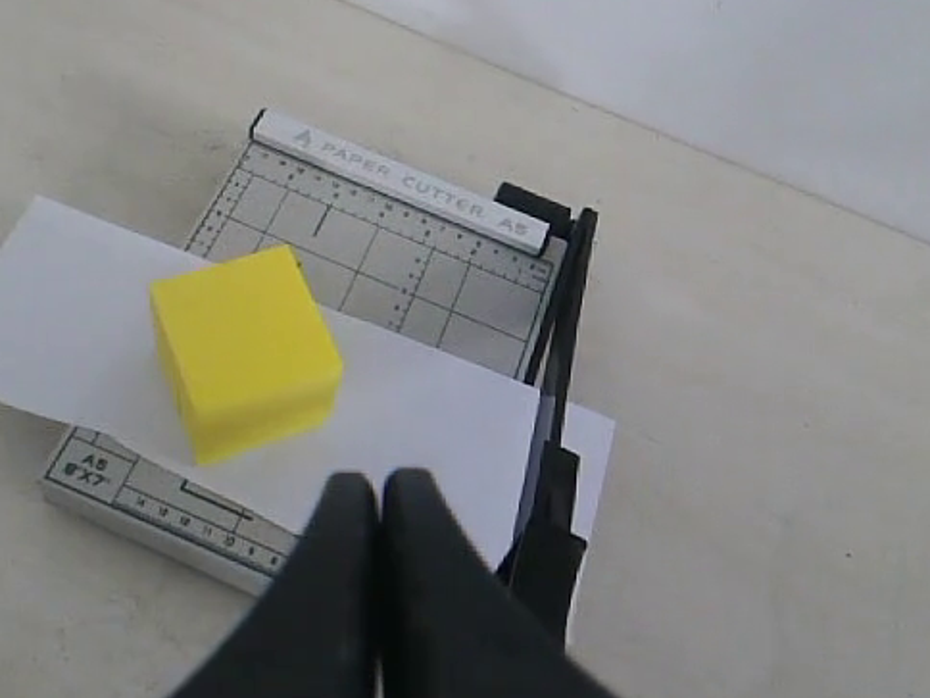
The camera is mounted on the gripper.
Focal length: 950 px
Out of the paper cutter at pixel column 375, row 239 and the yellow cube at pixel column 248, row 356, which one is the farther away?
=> the paper cutter
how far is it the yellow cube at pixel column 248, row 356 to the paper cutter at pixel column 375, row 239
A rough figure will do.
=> 13 cm
